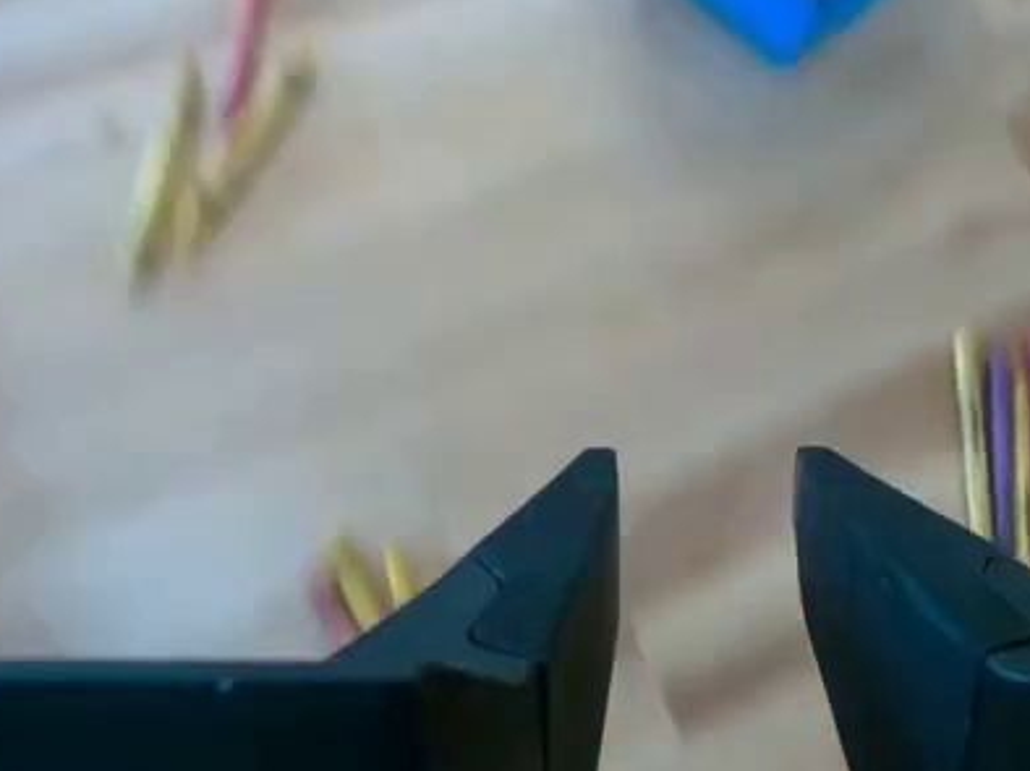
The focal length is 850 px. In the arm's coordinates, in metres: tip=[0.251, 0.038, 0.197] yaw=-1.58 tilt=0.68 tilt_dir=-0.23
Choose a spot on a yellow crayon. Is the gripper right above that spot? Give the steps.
Yellow crayon: pixel (971, 372)
Where the gripper would land: (564, 574)
Error right in the image ≈ 0.167 m
Error up in the image ≈ 0.081 m
Image right, in the arm's axes = (cos(yaw), sin(yaw)) = (cos(-1.58), sin(-1.58)) = (-0.009, -1.000)
Image up, in the arm's axes = (-sin(yaw), cos(yaw)) = (1.000, -0.009)
Move = error right * image right + error up * image up = 0.167 * (-0.009, -1.000) + 0.081 * (1.000, -0.009) = (0.079, -0.168) m
New position = tip + move = (0.251, 0.038) + (0.079, -0.168) = (0.330, -0.130) m
Length of the move = sqrt(0.079^2 + (-0.168)^2) = 0.186 m
Lined up (within 0.02 m)? 0.186 >= 0.02, so no
